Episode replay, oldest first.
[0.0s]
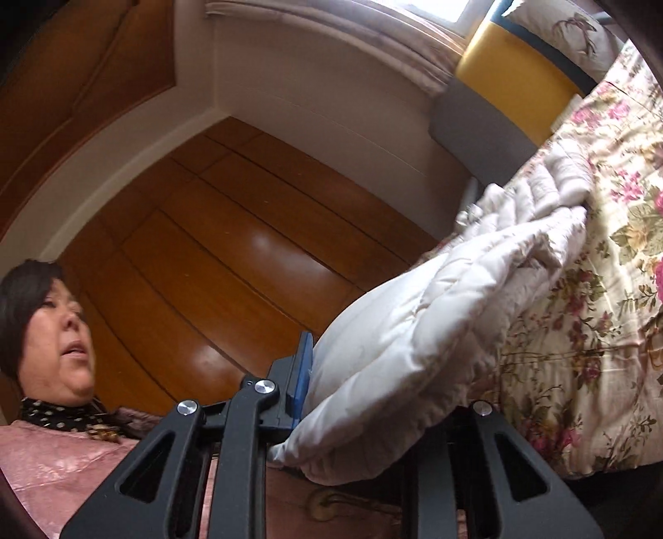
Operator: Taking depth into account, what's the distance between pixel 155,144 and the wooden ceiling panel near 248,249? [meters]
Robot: about 1.51 m
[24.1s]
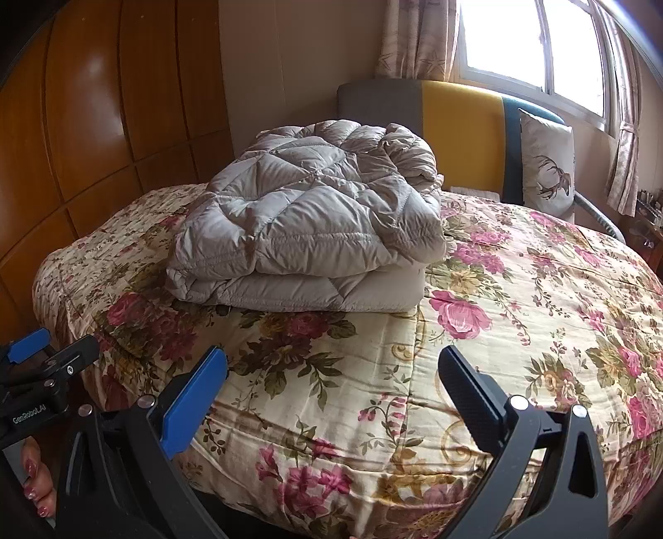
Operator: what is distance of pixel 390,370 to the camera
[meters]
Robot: about 0.17 m
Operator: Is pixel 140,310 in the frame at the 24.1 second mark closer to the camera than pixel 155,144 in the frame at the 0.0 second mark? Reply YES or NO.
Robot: YES
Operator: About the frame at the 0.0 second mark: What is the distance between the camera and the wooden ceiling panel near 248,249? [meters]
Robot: about 1.53 m
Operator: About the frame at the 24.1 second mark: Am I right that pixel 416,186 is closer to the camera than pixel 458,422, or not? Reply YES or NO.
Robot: NO
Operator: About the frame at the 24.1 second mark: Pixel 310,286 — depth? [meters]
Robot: about 0.20 m
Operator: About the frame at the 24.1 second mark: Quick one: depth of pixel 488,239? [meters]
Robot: about 0.33 m
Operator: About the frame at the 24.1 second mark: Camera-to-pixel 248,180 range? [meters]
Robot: about 0.23 m
